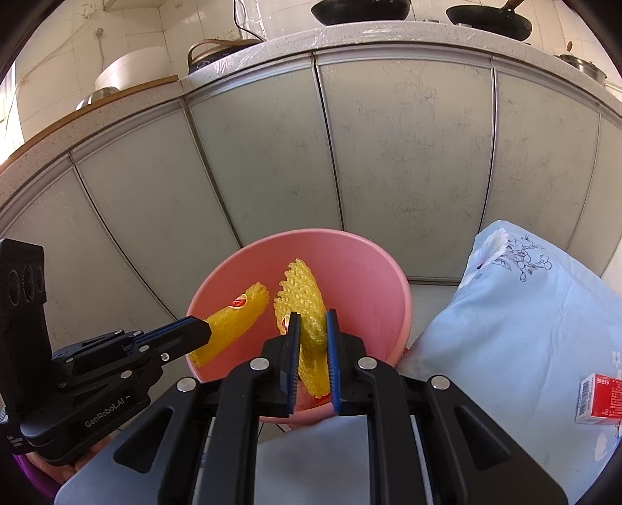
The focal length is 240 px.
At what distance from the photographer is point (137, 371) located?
85mm

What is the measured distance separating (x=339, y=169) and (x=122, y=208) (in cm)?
51.3

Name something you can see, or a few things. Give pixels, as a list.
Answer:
- blue flowered cloth (525, 319)
- red box (599, 398)

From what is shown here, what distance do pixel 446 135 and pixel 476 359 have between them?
1.542 ft

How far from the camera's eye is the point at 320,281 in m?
0.322

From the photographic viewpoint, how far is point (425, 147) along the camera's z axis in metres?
0.450

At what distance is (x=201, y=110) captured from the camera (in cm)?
51.3

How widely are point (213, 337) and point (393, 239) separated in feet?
1.927

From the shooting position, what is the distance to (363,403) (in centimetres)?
6.5

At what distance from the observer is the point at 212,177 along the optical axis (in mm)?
659

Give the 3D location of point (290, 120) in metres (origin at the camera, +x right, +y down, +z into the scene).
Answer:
(-0.049, -0.318, 0.495)

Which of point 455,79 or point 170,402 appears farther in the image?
point 455,79

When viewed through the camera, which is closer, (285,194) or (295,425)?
(295,425)

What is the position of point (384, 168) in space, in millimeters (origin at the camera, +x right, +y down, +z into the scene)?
(170, -206, 518)

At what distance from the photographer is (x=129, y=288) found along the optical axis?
0.417 metres

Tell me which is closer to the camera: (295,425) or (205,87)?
(295,425)

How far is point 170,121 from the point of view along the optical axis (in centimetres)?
47.1

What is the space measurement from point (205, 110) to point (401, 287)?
25.11 inches
